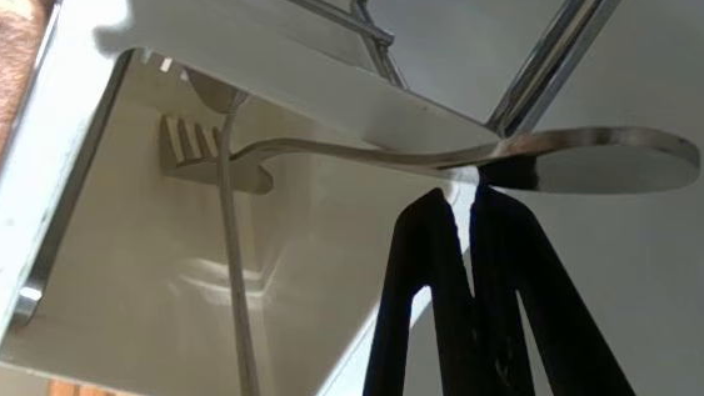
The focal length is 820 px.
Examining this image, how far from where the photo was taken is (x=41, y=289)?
0.160 m

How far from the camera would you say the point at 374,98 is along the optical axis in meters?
0.137

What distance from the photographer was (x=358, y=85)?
13.5cm

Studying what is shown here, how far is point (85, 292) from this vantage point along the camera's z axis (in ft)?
0.566

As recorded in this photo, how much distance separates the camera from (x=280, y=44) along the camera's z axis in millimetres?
130
